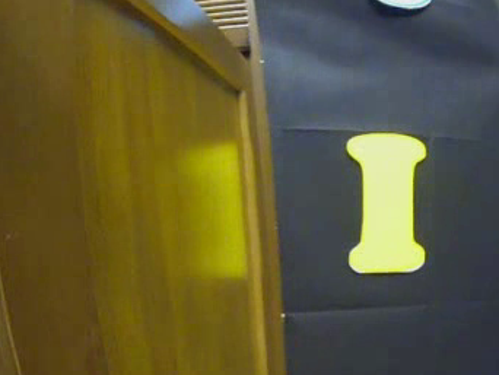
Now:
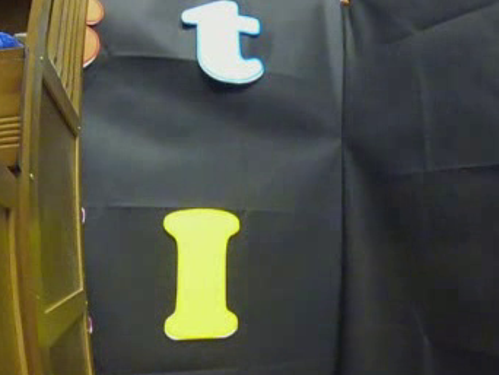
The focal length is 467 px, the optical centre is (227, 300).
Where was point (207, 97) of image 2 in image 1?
[377, 21]
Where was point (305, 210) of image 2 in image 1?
[490, 142]
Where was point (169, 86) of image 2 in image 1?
[337, 10]
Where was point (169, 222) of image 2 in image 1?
[353, 146]
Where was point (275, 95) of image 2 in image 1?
[444, 23]
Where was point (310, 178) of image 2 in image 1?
[491, 108]
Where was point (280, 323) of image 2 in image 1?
[468, 258]
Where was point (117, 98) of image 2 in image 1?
[283, 21]
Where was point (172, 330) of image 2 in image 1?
[357, 262]
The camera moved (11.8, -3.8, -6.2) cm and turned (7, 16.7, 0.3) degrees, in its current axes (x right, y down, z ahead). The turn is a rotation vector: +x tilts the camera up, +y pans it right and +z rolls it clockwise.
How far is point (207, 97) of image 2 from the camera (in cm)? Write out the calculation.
Same point in image 1: (377, 21)
Lens distortion: too large to triangulate
Depth ≈ 102.8 cm
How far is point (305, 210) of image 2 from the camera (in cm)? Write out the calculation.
Same point in image 1: (490, 142)
Lens distortion: too large to triangulate
Depth ≈ 114.2 cm
